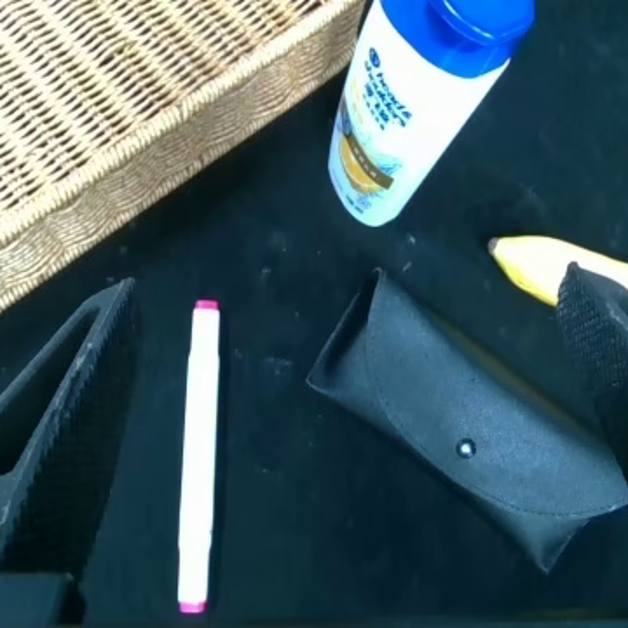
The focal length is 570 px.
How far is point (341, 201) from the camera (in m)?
0.327
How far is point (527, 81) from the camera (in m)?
0.357
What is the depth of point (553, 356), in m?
0.321
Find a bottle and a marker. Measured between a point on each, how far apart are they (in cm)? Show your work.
Bottle: at (430, 61), depth ≈ 18.6 cm
Marker: at (201, 400), depth ≈ 28.9 cm
Gap in the image plane ≈ 15.9 cm
Depth gap = 28.9 − 18.6 = 10.3 cm
Straight-line distance = √(gap in the image plane² + depth gap²) = √(15.9² + 10.3²) = 18.9 cm
